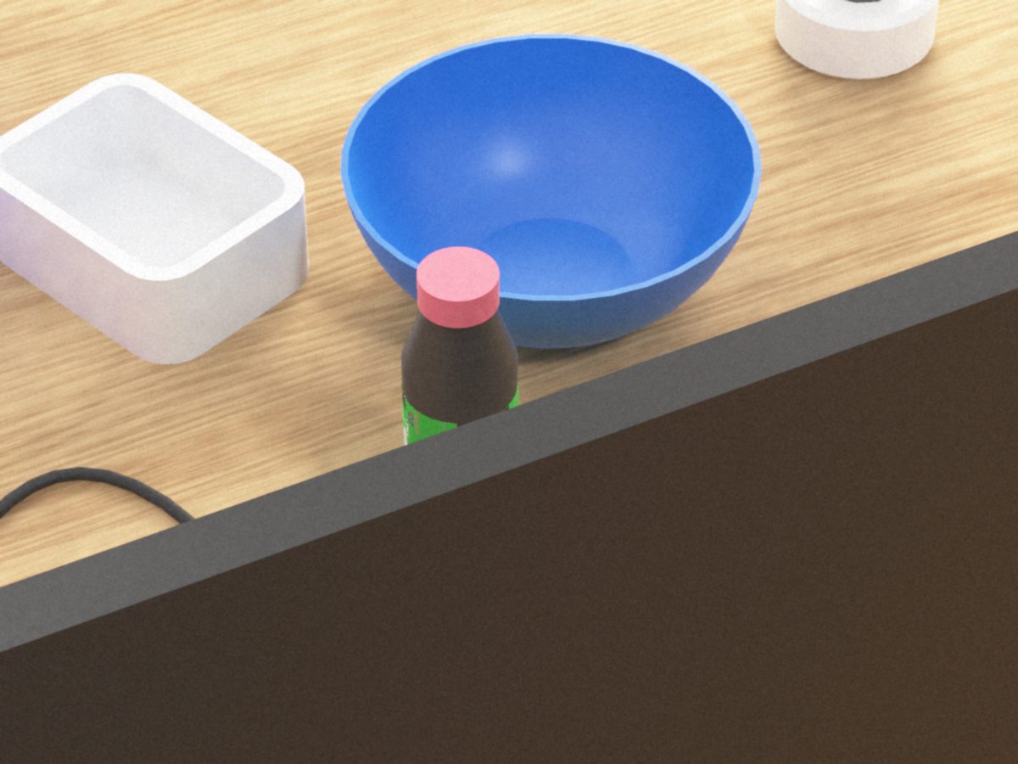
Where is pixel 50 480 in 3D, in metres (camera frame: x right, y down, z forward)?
(-0.182, 0.039, 1.261)

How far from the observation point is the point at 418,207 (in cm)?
136.0

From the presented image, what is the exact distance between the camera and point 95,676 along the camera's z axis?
0.78 m

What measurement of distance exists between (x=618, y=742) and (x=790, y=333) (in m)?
0.14

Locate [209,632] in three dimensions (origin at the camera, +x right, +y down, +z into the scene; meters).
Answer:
(-0.074, 0.062, 0.788)

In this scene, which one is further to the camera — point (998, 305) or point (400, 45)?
point (400, 45)

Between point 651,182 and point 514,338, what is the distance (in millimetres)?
129

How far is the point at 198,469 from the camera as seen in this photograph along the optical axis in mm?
1271

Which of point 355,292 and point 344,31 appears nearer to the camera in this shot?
point 355,292

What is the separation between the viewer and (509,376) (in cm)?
117.3

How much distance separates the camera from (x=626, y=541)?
0.84 m

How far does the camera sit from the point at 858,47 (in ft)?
4.72

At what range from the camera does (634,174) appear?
4.519ft

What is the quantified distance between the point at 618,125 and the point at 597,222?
44 millimetres

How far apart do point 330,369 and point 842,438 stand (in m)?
0.48

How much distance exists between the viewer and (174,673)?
0.79m

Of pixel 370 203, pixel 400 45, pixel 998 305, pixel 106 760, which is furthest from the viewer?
pixel 400 45

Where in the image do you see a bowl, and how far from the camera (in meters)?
(556, 179), 1.386 meters
